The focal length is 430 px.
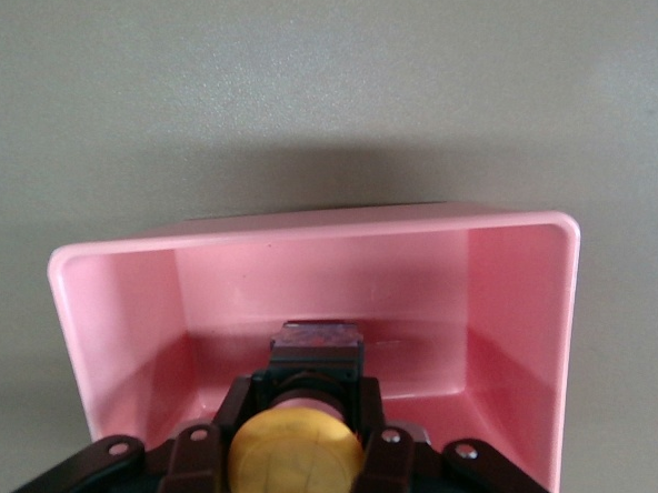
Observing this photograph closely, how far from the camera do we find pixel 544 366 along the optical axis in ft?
0.44

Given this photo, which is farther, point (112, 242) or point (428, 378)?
point (428, 378)

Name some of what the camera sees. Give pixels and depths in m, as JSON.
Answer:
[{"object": "yellow button", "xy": [293, 452], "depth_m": 0.114}, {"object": "pink box", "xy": [512, 312], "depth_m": 0.155}]

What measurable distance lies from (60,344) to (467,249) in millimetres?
191

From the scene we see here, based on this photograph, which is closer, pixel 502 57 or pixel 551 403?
pixel 551 403

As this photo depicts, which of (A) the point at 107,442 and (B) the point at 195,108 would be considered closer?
(A) the point at 107,442

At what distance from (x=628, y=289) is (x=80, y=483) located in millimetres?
223

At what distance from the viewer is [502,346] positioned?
16.7 cm

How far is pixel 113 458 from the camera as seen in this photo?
10.4 cm

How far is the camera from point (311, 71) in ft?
0.56

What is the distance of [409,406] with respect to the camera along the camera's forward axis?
8.04 inches

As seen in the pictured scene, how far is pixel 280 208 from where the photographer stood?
0.19 m

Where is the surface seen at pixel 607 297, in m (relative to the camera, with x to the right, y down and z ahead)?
(0.131, 0.024, 0.198)

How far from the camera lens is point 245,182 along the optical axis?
7.20 inches

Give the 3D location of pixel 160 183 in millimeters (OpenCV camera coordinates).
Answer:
(-71, -27, 183)

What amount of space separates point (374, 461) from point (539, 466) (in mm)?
75

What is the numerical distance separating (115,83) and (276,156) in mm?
70

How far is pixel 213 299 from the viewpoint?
19.5 centimetres
